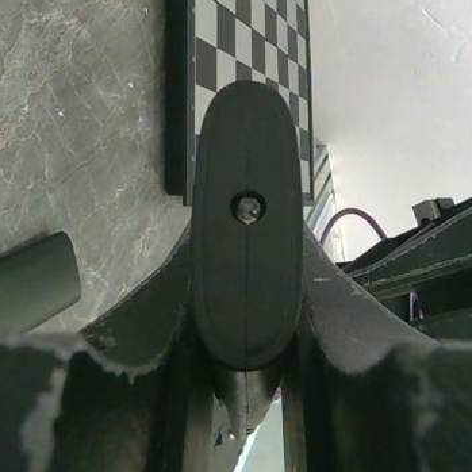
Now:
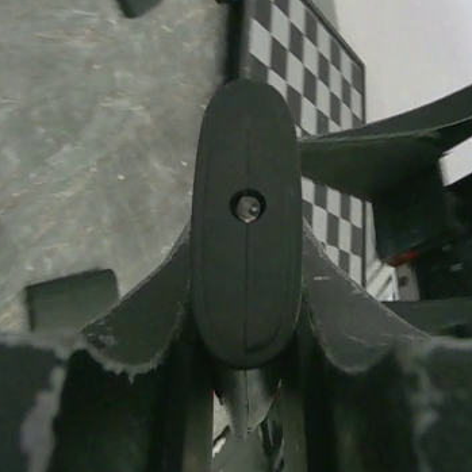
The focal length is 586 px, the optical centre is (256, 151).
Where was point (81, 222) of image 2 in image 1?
[19, 179]
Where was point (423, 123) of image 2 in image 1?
moved
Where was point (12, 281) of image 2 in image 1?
out of view
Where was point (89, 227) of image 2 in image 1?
[30, 184]
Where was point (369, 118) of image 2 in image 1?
[312, 8]
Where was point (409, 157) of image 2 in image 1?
moved
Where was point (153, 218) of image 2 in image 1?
[102, 158]
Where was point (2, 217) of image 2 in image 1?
out of view
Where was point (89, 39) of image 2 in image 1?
out of view
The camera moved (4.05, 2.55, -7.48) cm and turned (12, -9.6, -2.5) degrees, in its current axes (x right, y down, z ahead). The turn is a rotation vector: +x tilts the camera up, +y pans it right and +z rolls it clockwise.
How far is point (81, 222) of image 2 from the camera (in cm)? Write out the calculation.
Same point in image 1: (19, 179)
Lens distortion: small
With the camera's turn undone = (19, 179) rotated by (-12, 9.6, 2.5) degrees = (118, 292)
Parallax in y = 292 - 222 = 70 px
Pixels from centre = 292 - 151 = 141 px
Depth = (focal length * move down - pixels from centre * move ahead) / parallax = (586 * 2.55 - 141 * (-7.48)) / 70 = (1494.3 - (-1054.68)) / 70 = 2548.98 / 70 = 36.4 cm
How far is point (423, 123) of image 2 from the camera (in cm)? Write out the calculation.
Same point in image 1: it moved, so can't triangulate
Depth: about 28.3 cm
